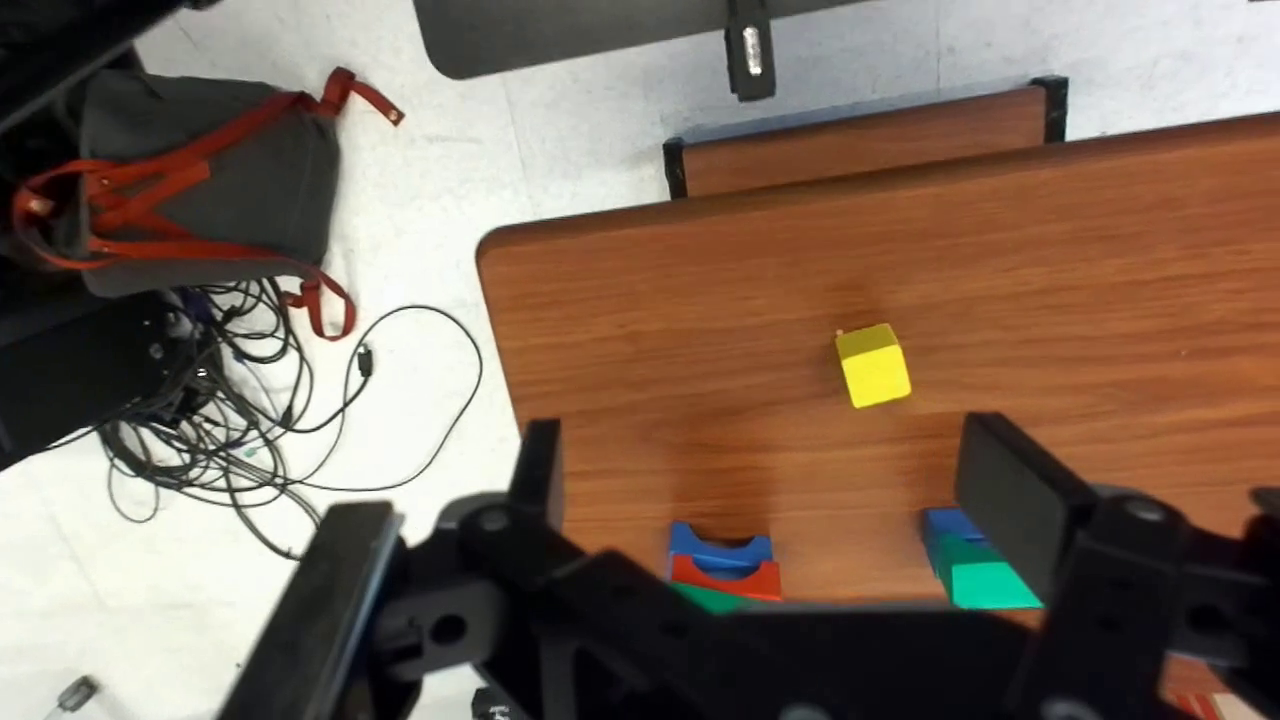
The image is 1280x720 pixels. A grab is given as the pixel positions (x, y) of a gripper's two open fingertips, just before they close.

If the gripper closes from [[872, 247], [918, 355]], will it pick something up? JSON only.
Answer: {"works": false, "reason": "slips"}

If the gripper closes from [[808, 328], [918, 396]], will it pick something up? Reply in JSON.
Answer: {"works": true}

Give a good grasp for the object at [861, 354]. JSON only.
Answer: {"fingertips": [[822, 371], [917, 343]]}

